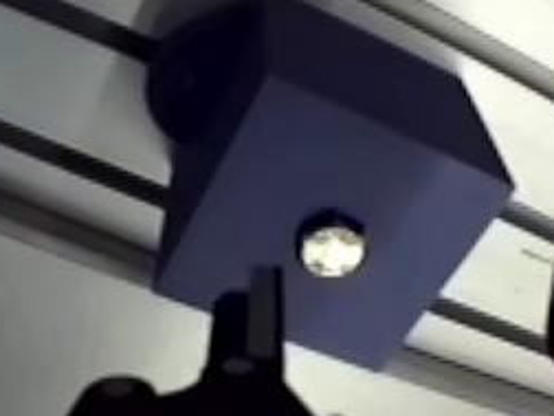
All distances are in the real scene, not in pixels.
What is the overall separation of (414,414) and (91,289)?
147mm

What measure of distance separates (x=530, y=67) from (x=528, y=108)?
1.5cm

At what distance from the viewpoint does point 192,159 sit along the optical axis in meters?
0.261

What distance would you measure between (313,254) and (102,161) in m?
0.110

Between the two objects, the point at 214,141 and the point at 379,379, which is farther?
the point at 379,379

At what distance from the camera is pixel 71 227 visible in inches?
12.09

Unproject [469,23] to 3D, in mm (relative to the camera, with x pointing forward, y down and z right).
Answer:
(267, -60, 63)

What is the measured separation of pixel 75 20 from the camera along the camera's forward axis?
0.886 feet

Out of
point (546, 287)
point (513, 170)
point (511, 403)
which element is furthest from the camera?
point (511, 403)

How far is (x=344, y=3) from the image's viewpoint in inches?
10.36

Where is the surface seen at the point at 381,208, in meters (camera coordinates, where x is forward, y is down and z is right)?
(0.222, 0.000, 0.028)

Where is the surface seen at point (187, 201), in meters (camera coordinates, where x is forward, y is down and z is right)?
(0.239, -0.002, -0.025)

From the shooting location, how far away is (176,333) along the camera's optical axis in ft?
1.057

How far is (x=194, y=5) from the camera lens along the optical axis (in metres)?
0.262

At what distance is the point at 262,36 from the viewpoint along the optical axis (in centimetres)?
22.6

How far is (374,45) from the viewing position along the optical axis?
0.260 m

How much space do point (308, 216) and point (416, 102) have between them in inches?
1.82

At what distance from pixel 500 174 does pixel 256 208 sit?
66mm

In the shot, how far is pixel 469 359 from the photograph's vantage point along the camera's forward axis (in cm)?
35.0

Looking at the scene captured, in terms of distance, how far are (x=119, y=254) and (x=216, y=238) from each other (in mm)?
95

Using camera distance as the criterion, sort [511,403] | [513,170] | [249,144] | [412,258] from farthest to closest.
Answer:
1. [511,403]
2. [513,170]
3. [412,258]
4. [249,144]

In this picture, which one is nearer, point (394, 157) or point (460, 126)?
point (394, 157)

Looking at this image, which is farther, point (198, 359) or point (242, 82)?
point (198, 359)
